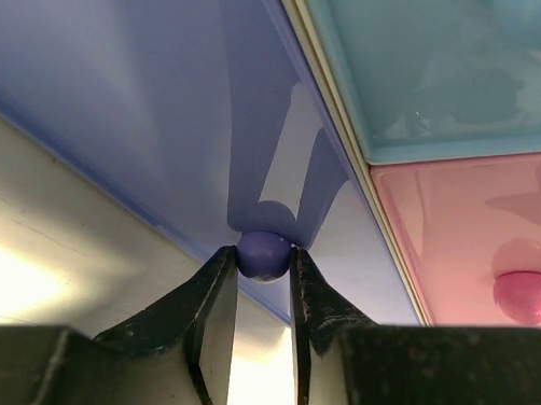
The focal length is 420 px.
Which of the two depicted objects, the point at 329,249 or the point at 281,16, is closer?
the point at 281,16

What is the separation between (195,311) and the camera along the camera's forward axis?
0.088 meters

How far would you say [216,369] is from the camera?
0.322 ft

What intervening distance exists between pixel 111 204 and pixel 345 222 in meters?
0.071

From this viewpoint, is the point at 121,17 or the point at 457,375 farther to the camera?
the point at 121,17

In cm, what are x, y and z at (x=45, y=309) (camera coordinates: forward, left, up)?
(11.0, 5.8, -2.8)

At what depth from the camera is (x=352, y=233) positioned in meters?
0.125

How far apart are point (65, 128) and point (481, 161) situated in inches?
3.87

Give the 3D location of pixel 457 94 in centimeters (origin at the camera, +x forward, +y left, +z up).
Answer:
(7.7, -3.4, 2.0)

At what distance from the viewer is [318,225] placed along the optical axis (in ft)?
0.410

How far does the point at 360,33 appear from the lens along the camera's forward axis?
0.233 feet

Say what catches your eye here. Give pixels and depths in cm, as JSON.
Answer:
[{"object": "pink drawer", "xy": [502, 218], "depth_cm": 10.6}, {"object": "light blue drawer", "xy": [459, 45], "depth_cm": 6.9}, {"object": "wide dark blue drawer", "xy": [136, 88], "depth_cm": 9.0}]

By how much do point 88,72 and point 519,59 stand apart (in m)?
0.081

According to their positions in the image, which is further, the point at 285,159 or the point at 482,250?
the point at 482,250

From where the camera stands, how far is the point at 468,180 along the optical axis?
0.315 feet

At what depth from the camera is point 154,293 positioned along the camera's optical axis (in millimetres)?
148

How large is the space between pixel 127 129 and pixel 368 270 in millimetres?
91

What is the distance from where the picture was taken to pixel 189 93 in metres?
0.088
